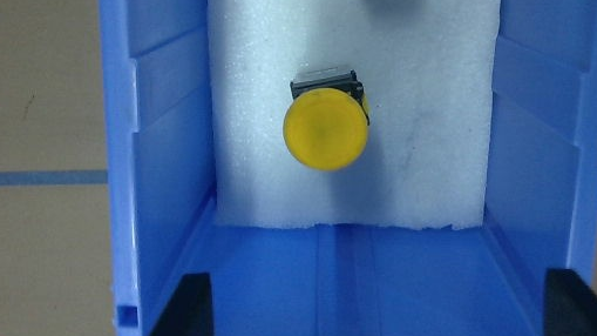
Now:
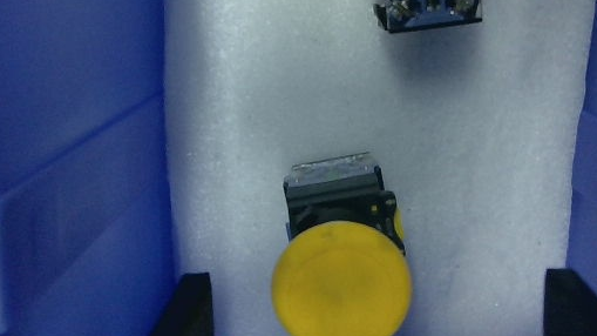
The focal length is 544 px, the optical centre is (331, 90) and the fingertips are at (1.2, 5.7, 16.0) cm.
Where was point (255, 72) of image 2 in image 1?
[269, 9]
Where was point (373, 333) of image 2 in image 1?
[345, 154]
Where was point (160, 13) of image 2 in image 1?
out of view
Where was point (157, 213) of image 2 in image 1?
[204, 106]
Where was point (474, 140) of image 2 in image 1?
[422, 57]
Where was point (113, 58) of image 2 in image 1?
out of view
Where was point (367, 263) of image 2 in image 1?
[340, 112]
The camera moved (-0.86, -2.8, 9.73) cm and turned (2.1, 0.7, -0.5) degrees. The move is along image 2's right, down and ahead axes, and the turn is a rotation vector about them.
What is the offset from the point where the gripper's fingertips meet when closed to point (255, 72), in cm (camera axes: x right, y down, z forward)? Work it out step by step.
In image 1: (269, 9)
Lens distortion: small
Without the rotation = (269, 9) rotated by (-2.1, -0.7, 0.5) degrees = (263, 29)
Shift in y = 29 - 72 = -43 px
Pixels from centre = 29 - 90 = -61 px
Depth = (focal length * move down - pixels from centre * move ahead) / shift = (544 * (-2.8) - (-61) * 9.73) / (-43) = (-1523.2 - (-593.53)) / (-43) = -929.67 / (-43) = 21.6 cm
Right of the camera = (x - centre x) * depth / focal length = (255 - 331) * 21.6 / 544 = -3.0 cm
Down from the camera = (y - centre y) * depth / focal length = (72 - 90) * 21.6 / 544 = -0.7 cm
From the fingertips = (right, down, depth) - fingertips = (-3.0, -0.7, 21.6) - (1.2, 5.7, 16.0) = (-4.2, -6.4, 5.6) cm
Is that point where the fingertips would close? no
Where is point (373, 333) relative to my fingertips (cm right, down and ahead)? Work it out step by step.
In image 1: (345, 154)
Lens distortion: small
Without the rotation = (345, 154) rotated by (-2.1, -0.7, 0.5) degrees = (338, 174)
Shift in y = 174 - 333 = -159 px
Pixels from centre = 174 - 90 = 84 px
Depth = (focal length * move down - pixels from centre * move ahead) / shift = (544 * (-2.8) - 84 * 9.73) / (-159) = (-1523.2 - 817.32) / (-159) = -2340.52 / (-159) = 14.7 cm
Right of the camera = (x - centre x) * depth / focal length = (373 - 331) * 14.7 / 544 = 1.1 cm
Down from the camera = (y - centre y) * depth / focal length = (333 - 90) * 14.7 / 544 = 6.6 cm
From the fingertips = (right, down, depth) - fingertips = (1.1, 6.6, 14.7) - (1.2, 5.7, 16.0) = (-0.1, 0.9, -1.3) cm
Is that point where the fingertips would close? yes
